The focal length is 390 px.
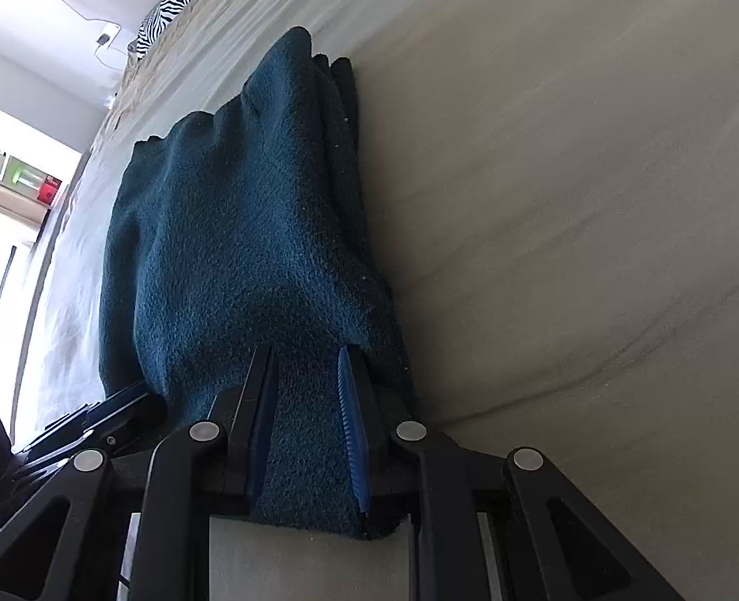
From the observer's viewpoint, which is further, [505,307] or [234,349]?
[234,349]

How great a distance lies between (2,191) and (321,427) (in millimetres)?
2651

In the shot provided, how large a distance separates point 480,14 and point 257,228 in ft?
0.530

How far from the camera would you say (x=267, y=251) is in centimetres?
15.9

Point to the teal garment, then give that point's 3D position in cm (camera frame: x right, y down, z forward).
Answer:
[245,230], at (-5.8, -3.3, 17.2)

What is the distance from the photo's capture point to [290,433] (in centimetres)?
13.6

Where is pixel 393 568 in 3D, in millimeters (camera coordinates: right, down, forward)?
(12, 91, 110)

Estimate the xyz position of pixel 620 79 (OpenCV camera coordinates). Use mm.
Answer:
(101, -78, 107)

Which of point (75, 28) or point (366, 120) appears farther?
point (75, 28)

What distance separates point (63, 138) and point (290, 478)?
7.208 ft

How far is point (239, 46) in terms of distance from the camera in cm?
35.5

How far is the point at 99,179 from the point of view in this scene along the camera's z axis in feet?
2.038

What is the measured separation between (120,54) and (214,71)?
1732mm

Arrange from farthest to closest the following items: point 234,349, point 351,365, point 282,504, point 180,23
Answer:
point 180,23
point 234,349
point 282,504
point 351,365

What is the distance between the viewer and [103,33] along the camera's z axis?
4.020ft

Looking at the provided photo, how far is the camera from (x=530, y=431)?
102 millimetres

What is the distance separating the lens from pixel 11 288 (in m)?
1.609

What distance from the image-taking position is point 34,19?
97.3 cm
